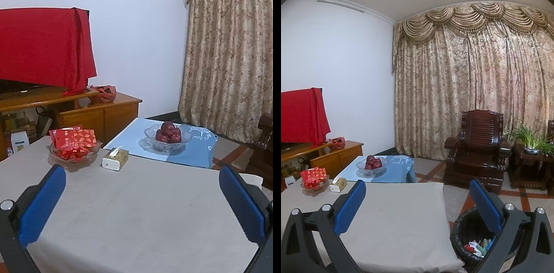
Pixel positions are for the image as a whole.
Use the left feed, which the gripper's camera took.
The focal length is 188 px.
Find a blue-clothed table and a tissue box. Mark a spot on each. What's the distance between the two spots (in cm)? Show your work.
Blue-clothed table: at (198, 155), depth ≈ 99.1 cm
Tissue box: at (114, 158), depth ≈ 82.1 cm
Offset across the image ≈ 43.8 cm
Depth offset = 99.1 − 82.1 = 17.0 cm
Total distance = √(offset across the image² + depth offset²) = √(43.8² + 17.0²) = 47.0 cm
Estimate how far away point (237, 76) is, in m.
2.268
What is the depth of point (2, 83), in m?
1.155
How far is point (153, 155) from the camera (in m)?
0.977
